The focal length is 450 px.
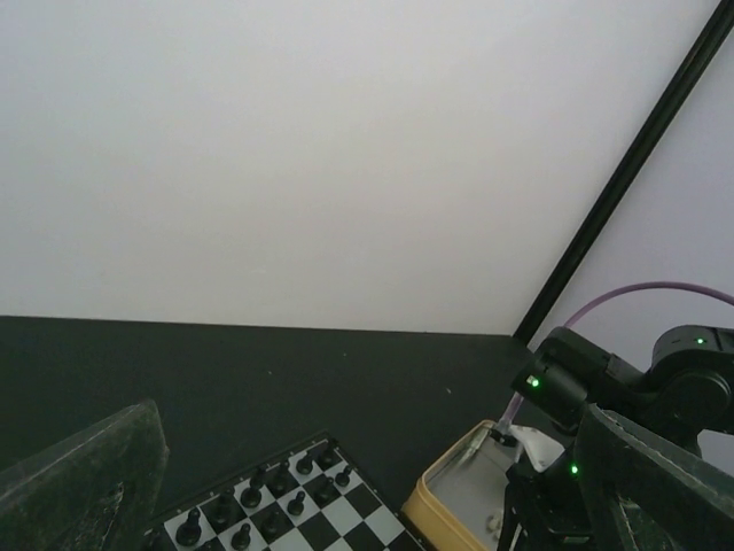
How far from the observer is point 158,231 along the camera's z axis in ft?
1.86

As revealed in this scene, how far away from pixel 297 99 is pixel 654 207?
68.5 centimetres

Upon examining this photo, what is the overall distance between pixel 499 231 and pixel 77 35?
676mm

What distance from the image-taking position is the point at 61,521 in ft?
0.22

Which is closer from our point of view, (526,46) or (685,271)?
(526,46)

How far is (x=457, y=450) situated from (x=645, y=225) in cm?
59.0

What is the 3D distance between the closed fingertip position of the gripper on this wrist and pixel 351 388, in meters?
0.55

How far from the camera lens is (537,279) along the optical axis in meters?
0.96

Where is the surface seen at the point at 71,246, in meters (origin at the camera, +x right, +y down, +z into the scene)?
(-0.357, -0.038, 0.533)

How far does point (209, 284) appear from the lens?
25.13 inches

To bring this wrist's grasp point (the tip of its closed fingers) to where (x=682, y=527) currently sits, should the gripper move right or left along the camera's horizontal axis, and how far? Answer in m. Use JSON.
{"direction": "right", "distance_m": 0.044}

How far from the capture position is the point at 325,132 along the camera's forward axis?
590 millimetres

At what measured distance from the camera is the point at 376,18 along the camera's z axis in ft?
1.77

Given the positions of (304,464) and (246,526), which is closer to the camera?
(246,526)

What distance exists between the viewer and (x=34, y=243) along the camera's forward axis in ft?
1.69

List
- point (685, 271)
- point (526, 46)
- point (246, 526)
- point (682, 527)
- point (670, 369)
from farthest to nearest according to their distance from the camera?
point (685, 271) → point (526, 46) → point (246, 526) → point (670, 369) → point (682, 527)

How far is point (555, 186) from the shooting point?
828 millimetres

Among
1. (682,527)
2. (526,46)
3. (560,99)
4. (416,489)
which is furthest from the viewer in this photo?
(560,99)

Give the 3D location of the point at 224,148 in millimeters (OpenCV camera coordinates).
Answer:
(-177, -158, 547)

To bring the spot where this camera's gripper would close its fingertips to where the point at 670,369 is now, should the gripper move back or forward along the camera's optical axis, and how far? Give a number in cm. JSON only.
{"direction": "forward", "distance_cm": 22.1}

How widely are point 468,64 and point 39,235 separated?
58.5 cm

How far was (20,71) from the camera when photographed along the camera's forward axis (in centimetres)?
42.8

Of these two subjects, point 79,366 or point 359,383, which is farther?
point 359,383

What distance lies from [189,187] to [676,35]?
824 millimetres

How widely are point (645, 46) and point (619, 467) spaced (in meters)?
0.88

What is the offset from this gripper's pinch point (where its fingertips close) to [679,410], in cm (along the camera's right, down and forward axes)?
(21.6, 5.9, 21.4)

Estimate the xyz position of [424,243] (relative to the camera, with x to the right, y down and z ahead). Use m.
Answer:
(0.095, -0.058, 0.770)
